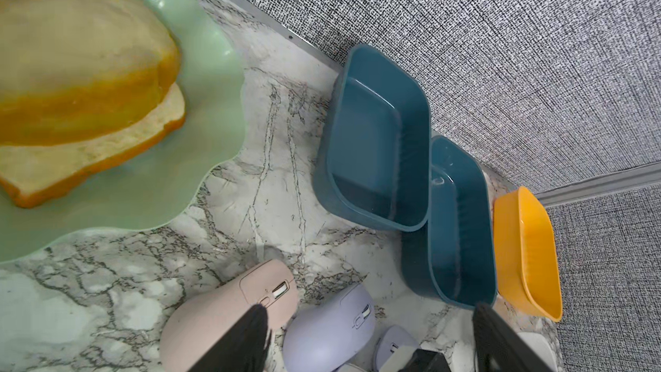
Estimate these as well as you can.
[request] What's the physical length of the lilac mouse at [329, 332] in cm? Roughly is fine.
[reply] 10
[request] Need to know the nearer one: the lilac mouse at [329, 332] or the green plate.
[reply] green plate
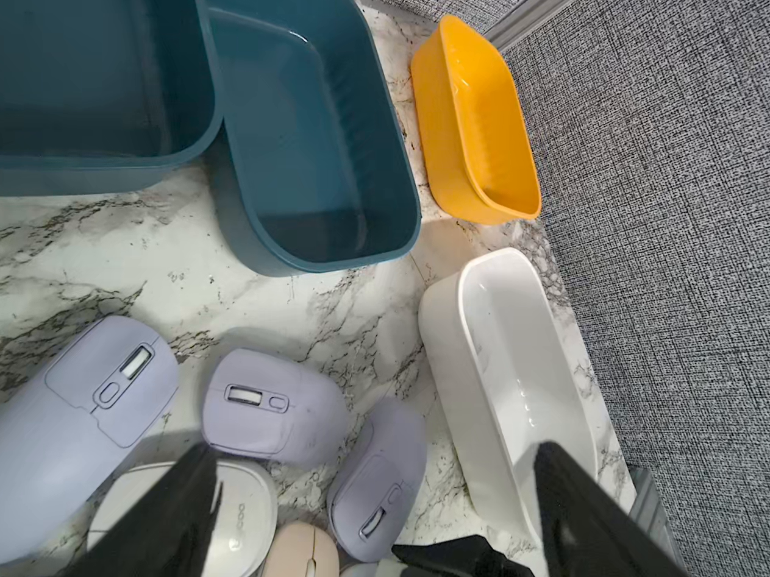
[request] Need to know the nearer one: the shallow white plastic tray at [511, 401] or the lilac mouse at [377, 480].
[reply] lilac mouse
